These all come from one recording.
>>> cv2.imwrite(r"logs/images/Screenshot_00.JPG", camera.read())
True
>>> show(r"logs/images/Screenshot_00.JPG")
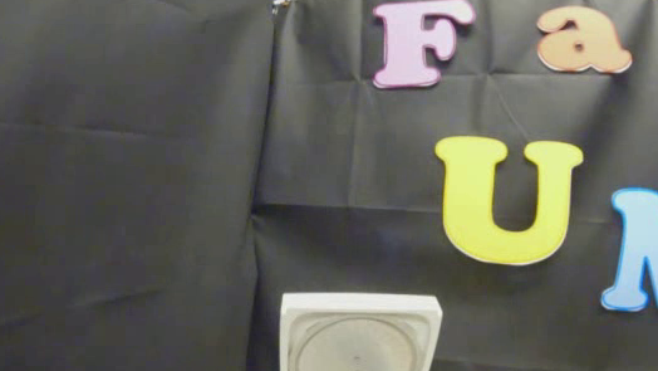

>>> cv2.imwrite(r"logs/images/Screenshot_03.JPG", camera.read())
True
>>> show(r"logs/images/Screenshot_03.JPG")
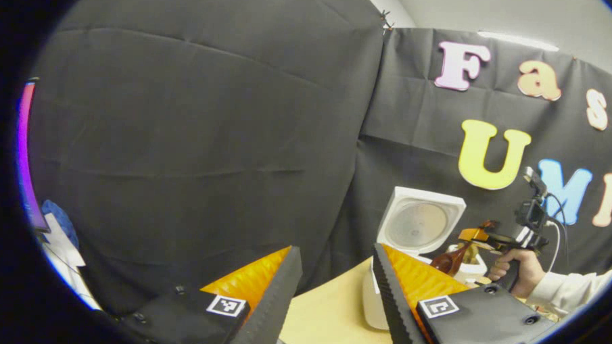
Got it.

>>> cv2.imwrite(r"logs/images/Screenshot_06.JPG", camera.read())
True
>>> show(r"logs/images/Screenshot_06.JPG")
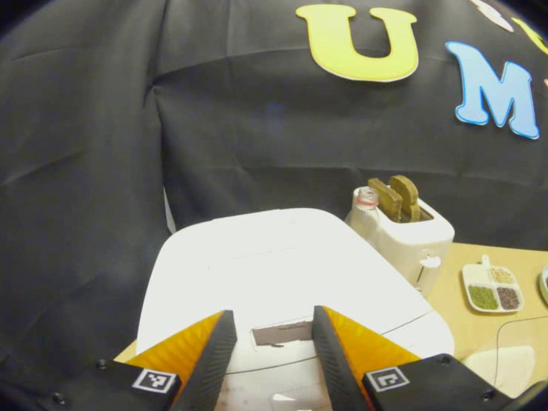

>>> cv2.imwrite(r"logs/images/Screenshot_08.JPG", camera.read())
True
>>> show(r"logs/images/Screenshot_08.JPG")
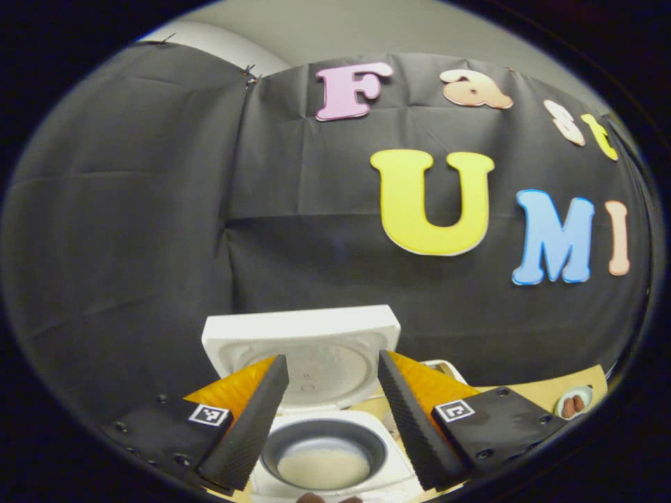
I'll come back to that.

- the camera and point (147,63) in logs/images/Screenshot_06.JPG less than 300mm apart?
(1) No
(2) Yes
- 1
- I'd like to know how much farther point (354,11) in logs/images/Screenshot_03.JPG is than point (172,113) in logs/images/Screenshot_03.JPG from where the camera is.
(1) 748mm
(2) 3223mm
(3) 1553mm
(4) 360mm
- 4
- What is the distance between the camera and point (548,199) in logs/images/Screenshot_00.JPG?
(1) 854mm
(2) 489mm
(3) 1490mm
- 1
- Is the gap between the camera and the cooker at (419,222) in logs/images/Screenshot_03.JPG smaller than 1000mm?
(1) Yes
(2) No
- 1
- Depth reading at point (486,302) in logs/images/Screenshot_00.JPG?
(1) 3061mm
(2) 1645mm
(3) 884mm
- 3
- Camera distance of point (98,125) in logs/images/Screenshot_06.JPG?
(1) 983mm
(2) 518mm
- 2
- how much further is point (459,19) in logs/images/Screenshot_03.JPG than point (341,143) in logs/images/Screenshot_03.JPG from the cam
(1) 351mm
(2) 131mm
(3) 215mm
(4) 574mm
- 4
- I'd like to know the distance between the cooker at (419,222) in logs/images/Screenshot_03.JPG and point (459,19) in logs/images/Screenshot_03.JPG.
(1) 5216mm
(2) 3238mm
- 2
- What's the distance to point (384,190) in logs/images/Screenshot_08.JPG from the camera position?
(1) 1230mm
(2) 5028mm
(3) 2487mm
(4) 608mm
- 4
